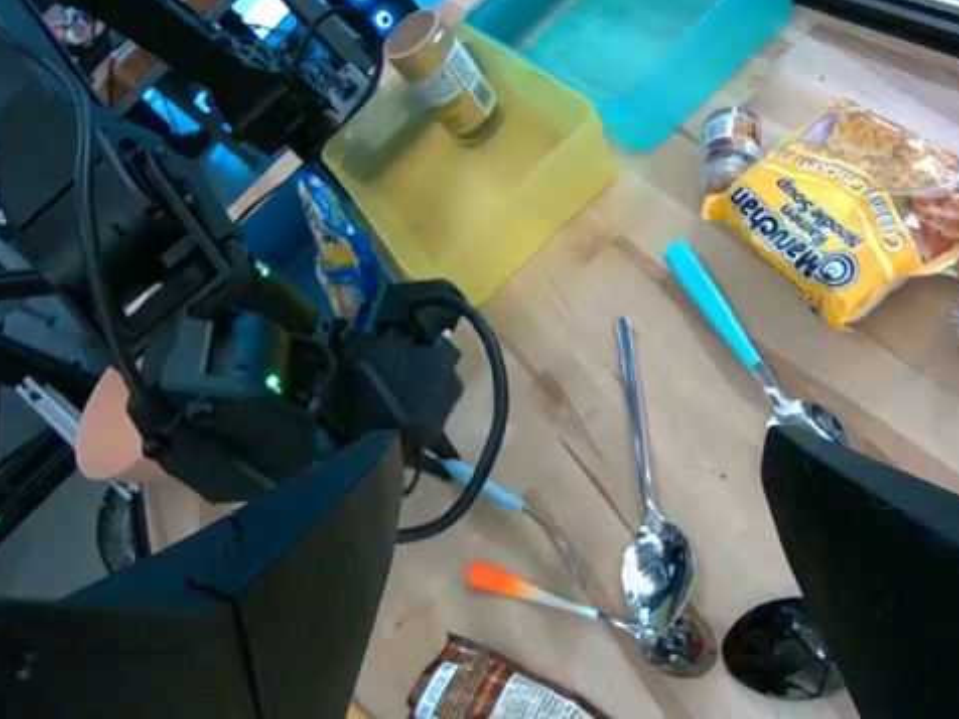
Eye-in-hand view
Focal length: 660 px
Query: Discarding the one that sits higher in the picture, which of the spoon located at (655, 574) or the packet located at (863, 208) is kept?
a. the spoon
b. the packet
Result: a
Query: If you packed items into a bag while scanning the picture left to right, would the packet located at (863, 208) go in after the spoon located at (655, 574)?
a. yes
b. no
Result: a
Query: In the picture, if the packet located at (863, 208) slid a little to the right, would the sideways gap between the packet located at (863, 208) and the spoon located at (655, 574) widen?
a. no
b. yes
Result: b
